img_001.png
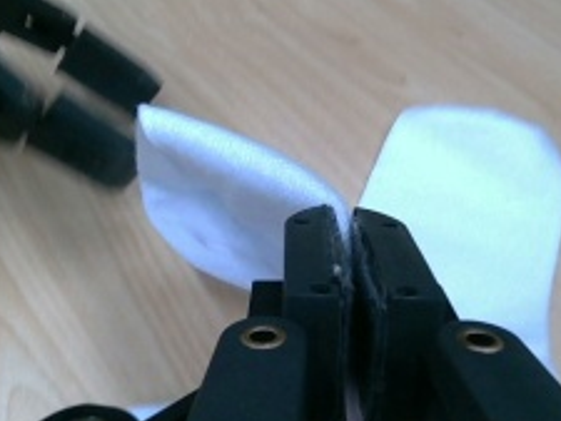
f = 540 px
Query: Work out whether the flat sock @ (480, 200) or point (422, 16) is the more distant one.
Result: point (422, 16)
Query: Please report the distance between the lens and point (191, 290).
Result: 19.9 cm
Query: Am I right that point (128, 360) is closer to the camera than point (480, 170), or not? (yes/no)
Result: yes
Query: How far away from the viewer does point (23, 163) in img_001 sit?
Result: 23.7 cm
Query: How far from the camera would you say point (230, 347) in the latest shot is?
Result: 7.1 cm
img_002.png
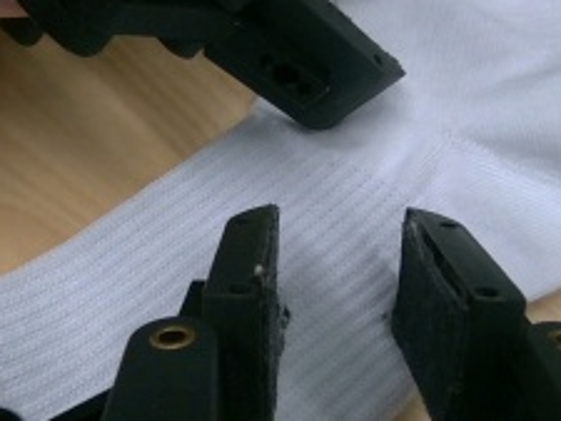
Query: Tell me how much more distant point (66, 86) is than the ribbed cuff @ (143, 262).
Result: 4.4 cm
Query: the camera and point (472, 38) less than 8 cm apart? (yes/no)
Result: no
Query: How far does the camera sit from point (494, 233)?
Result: 10.7 cm
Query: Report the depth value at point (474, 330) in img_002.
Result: 6.9 cm
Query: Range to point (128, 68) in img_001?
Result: 23.9 cm
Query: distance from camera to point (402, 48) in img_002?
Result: 14.6 cm
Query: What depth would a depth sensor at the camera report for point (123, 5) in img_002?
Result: 8.4 cm
